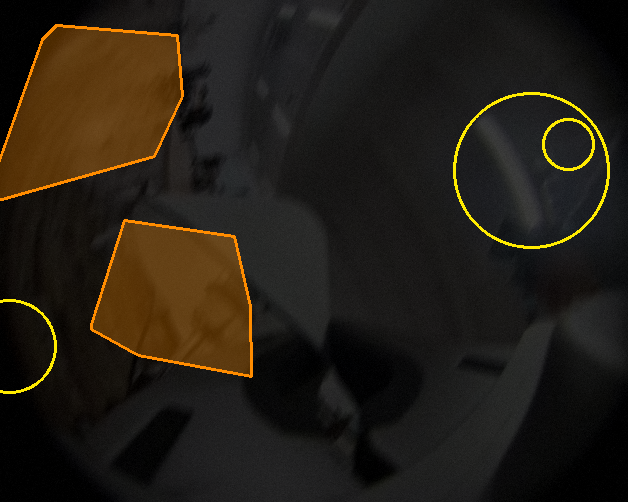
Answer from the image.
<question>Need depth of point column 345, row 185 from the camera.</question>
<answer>3.29 metres.</answer>
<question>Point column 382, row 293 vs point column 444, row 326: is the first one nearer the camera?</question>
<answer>Nope.</answer>
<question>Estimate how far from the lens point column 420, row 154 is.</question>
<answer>1.65 metres.</answer>
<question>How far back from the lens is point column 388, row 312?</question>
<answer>3.63 metres.</answer>
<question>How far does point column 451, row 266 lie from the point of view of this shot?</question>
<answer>1.79 metres.</answer>
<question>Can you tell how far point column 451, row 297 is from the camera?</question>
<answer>1.87 metres.</answer>
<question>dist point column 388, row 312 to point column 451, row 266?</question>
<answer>2.35 metres.</answer>
